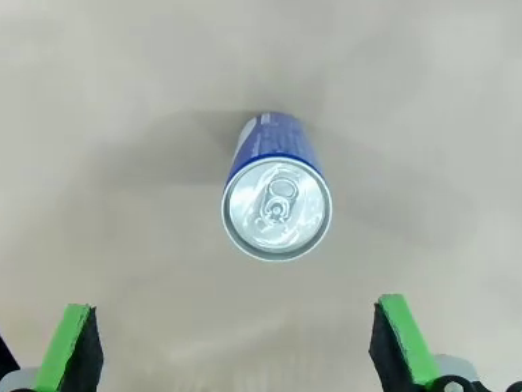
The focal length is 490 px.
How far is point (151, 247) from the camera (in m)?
0.381
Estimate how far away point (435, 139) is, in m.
0.344
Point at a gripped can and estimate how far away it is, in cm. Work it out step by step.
Position in the image: (275, 195)
Endpoints: (226, 187), (326, 187)
Size in the image = 326 - 226 = 100 px
True size: about 4.7 cm
Depth = focal length * true size / size in the image = 490 * 4.7 / 100 = 23.0 cm
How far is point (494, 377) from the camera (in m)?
0.402
